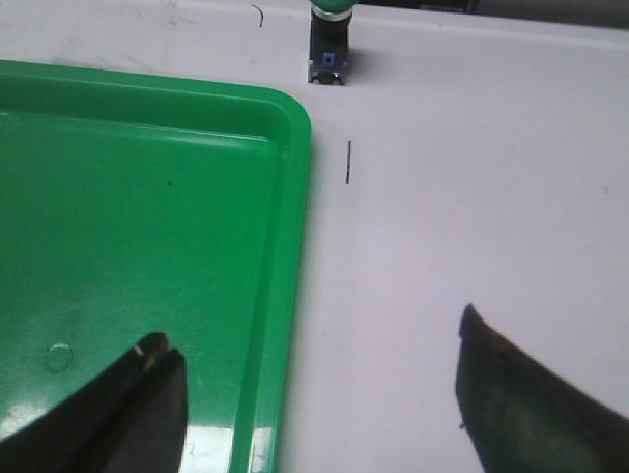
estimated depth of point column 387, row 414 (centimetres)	29.3
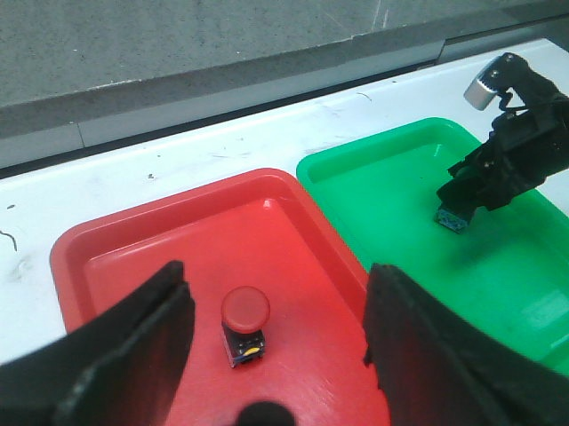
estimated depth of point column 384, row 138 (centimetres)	56.7
